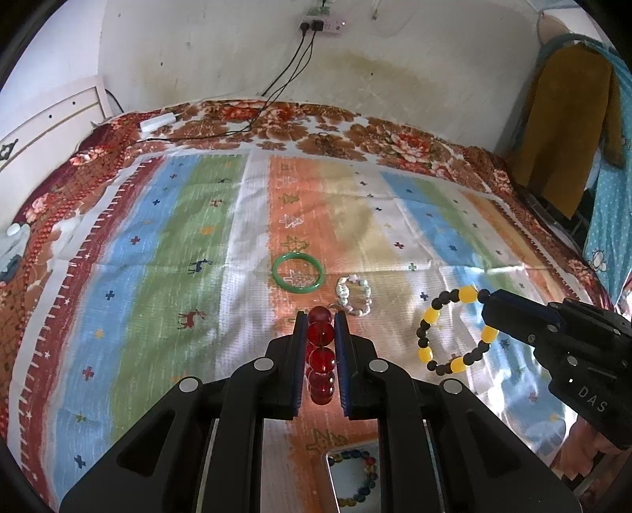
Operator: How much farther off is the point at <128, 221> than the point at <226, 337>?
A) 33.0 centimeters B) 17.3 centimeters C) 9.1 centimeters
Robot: C)
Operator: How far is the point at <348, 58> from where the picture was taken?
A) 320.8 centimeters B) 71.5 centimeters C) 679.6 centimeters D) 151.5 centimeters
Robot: B)
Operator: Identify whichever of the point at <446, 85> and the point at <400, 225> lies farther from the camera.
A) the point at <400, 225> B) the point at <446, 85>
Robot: B)
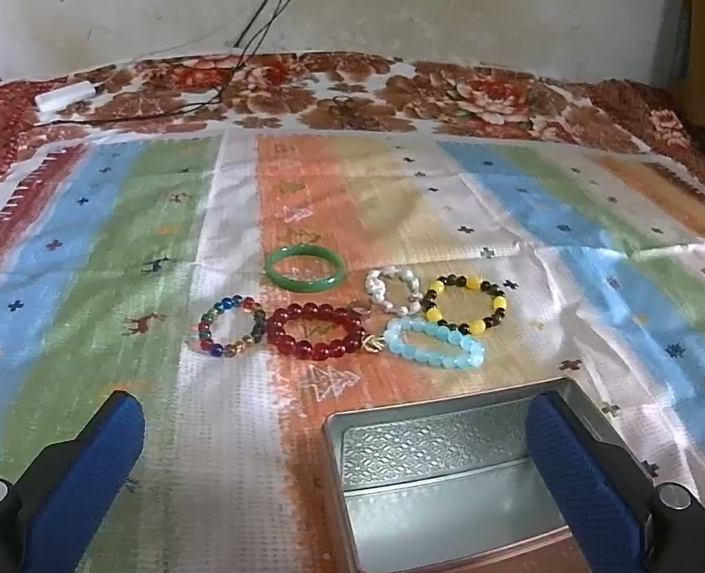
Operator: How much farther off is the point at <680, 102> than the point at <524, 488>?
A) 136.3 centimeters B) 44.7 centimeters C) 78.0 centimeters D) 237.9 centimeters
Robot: C)
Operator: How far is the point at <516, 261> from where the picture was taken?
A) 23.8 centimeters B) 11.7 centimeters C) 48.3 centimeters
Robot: C)
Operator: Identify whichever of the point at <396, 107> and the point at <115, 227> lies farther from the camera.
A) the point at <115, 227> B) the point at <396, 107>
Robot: B)
